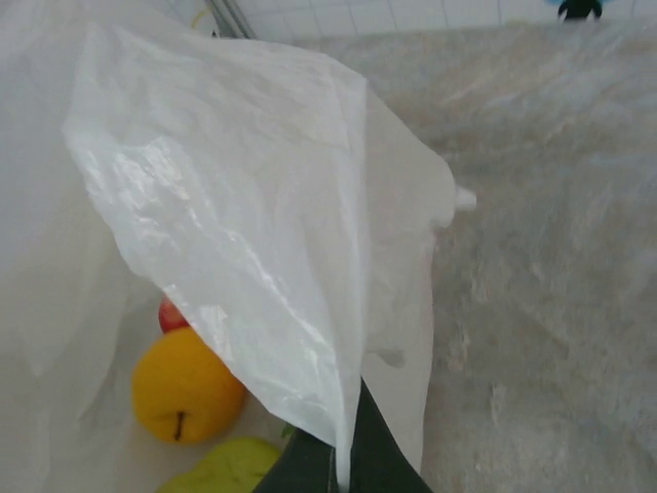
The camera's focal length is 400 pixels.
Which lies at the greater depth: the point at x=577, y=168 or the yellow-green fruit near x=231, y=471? The point at x=577, y=168
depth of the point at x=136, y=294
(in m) ~0.414 m
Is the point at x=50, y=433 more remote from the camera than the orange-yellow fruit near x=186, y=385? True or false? True
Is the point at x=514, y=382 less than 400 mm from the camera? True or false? True
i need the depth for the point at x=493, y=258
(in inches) ~11.4 in
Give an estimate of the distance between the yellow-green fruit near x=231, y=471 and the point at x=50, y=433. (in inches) ~8.5 in
